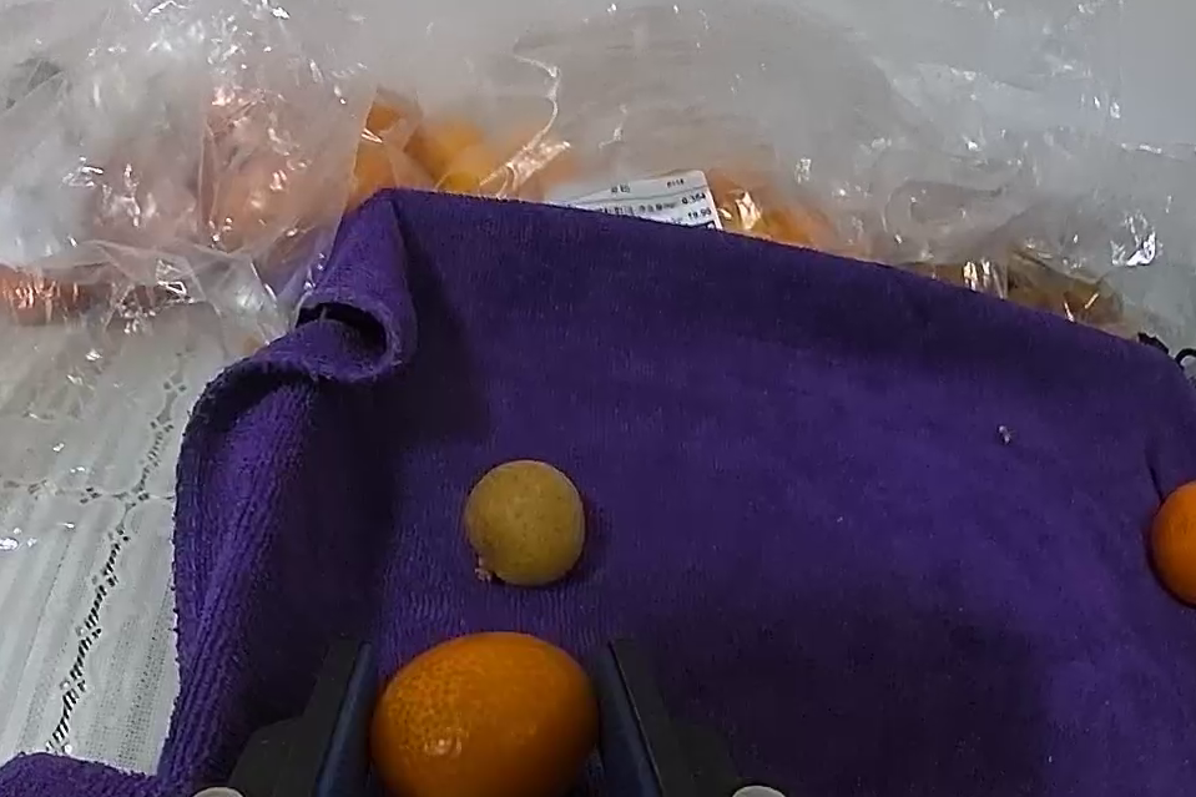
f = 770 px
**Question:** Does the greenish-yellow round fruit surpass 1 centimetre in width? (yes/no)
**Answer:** yes

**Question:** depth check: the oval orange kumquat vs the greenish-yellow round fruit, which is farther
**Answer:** the greenish-yellow round fruit

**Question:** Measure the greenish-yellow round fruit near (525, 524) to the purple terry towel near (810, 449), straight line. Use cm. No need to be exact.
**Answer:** 10 centimetres

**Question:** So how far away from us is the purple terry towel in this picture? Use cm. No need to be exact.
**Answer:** 20 centimetres

